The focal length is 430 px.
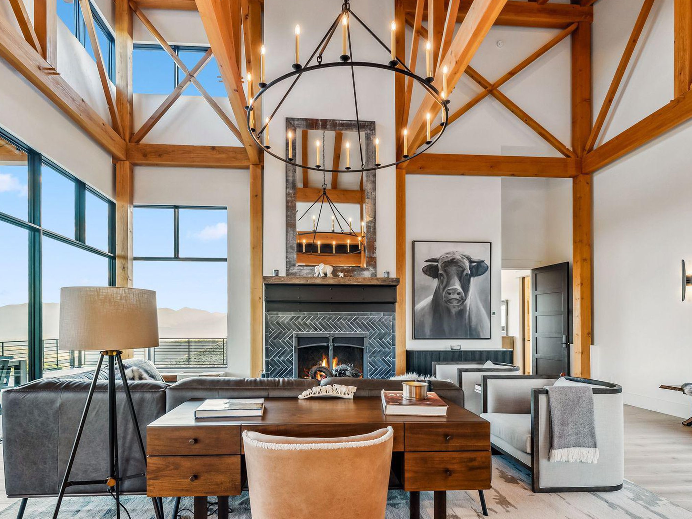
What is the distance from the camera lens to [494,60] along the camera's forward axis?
721 centimetres

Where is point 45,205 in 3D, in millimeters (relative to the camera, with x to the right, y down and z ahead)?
(-3397, -606, 4790)

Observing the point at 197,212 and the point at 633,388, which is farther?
the point at 197,212

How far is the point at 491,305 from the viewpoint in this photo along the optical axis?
672cm

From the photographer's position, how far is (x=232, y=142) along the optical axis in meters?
6.84

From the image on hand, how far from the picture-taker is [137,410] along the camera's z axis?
241cm

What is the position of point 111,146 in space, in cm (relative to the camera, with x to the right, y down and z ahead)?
(-333, -158, 610)

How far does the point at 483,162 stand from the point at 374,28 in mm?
2598

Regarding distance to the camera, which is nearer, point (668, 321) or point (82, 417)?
point (82, 417)

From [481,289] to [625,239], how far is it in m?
2.07

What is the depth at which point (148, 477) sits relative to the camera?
170cm

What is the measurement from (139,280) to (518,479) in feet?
19.7

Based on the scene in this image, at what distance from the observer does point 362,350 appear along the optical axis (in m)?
6.13

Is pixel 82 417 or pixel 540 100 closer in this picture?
pixel 82 417

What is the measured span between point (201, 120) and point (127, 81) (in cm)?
118

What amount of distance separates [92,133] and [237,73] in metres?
2.75

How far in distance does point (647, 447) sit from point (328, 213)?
4.46 meters

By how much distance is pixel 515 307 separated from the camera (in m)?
9.82

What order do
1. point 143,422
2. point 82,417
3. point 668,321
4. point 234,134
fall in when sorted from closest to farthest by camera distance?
point 82,417
point 143,422
point 668,321
point 234,134

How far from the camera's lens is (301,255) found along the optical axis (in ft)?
19.9

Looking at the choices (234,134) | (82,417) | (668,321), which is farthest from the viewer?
(234,134)

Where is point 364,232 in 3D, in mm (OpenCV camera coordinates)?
(263, -370, 6244)

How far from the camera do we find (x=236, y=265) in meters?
6.77
